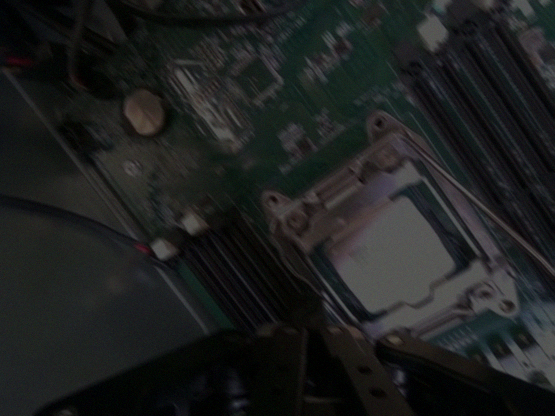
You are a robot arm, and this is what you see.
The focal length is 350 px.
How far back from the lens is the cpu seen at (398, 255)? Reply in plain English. That's 14.6 cm.
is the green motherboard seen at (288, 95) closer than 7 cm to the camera No.
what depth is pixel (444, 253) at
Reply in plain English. That's 14.2 cm.
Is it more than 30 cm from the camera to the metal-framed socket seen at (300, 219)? No.
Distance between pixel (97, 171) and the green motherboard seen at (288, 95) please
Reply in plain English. Somewhere around 10.2 cm.
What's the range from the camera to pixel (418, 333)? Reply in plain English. Roughly 15.4 cm.
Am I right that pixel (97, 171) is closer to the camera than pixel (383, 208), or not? No.
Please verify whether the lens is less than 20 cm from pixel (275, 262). Yes.
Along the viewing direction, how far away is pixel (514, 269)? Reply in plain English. That's 14.0 cm.
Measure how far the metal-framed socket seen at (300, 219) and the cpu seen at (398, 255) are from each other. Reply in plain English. ~4.4 cm
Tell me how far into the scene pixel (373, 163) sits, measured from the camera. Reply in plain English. It's roughly 14.2 cm from the lens.
